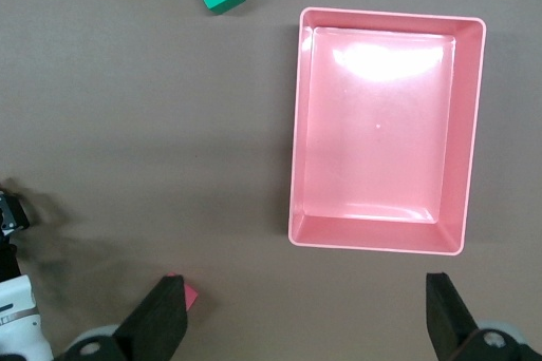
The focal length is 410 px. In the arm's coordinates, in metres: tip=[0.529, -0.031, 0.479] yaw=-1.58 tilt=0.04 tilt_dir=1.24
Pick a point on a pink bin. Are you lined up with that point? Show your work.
Pink bin: pixel (299, 131)
Going straight down, the gripper lands at: (335, 137)
Error right in the picture ≈ -0.048 m
Error up in the picture ≈ 0.018 m
Picture right, in the arm's axes = (cos(yaw), sin(yaw)) = (cos(-1.58), sin(-1.58)) = (-0.009, -1.000)
Picture up, in the arm's axes = (-sin(yaw), cos(yaw)) = (1.000, -0.009)
Move = error right · picture right + error up · picture up = -0.048 · (-0.009, -1.000) + 0.018 · (1.000, -0.009) = (0.018, 0.048) m
New position = tip + move = (0.529, -0.031) + (0.018, 0.048) = (0.547, 0.017) m
Length of the move = √(0.018² + 0.048²) = 0.051 m
Lined up (within 0.02 m)? 0.051 ≥ 0.02, so no
